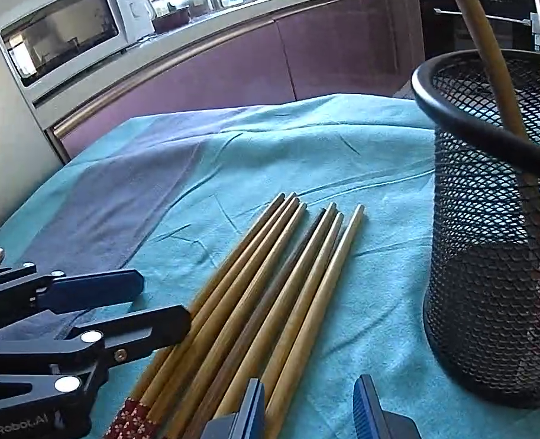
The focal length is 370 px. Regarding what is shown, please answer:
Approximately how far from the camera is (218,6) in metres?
1.392

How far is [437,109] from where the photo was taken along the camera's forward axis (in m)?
0.069

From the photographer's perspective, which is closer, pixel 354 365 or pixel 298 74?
pixel 354 365

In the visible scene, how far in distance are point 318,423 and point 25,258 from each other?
0.986ft

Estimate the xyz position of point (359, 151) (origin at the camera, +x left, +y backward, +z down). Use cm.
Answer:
(-5.8, -23.6, -4.7)

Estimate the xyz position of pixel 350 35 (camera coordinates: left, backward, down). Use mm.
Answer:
(-317, -1411, -816)

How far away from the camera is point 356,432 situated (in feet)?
0.333

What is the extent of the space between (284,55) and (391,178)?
985 millimetres

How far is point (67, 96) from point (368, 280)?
63.9cm

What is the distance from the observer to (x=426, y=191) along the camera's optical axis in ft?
0.636

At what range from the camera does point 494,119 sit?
3.97 inches

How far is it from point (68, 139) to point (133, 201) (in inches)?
16.38

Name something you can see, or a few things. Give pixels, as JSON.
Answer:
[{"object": "microwave", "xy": [67, 29]}]

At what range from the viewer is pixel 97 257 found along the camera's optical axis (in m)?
0.239

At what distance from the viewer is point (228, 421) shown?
89mm

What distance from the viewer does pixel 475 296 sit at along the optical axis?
0.086 m

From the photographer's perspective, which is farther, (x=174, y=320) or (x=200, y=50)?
(x=200, y=50)

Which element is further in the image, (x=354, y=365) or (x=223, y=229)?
(x=223, y=229)
